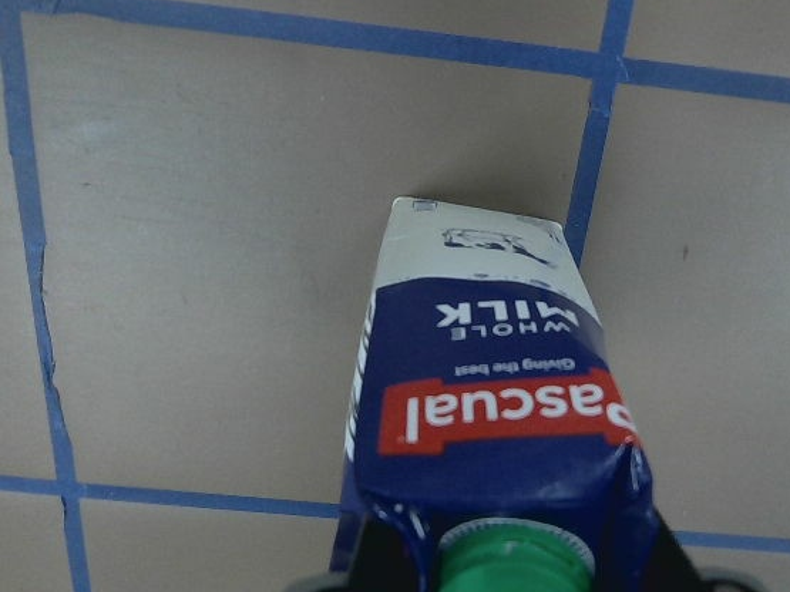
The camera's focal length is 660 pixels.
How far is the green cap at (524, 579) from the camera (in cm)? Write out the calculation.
Physical size ≈ 3.0 cm
Endpoints: (439, 579), (592, 579)
Size in the image = 592 − 439 = 153 px
Distance = focal length × physical size / size in the image = 660 × 3.0 / 153 = 12.9 cm
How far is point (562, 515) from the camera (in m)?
0.123
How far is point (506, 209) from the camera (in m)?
0.289
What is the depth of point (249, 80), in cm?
26.6
